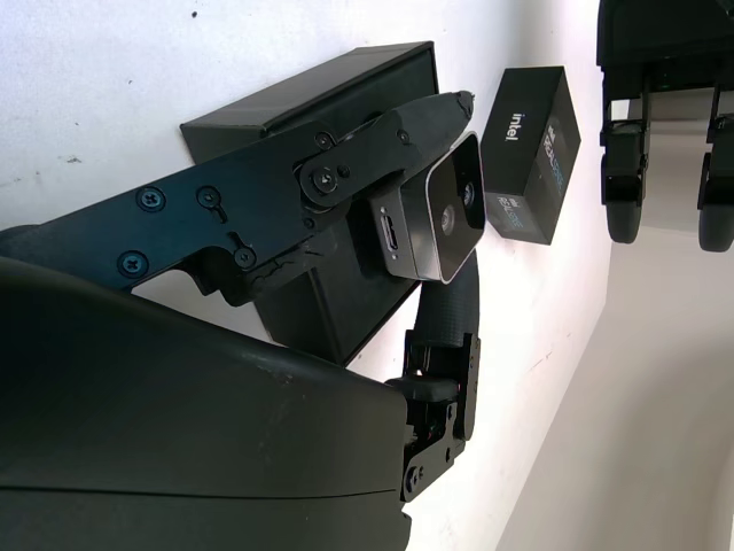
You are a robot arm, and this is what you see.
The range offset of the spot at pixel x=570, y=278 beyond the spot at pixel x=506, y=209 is 0.297 m.
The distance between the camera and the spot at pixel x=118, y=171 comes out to 0.122 m.
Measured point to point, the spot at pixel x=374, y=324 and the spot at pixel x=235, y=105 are 0.088 m apart.
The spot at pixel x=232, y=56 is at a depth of 0.141 m.
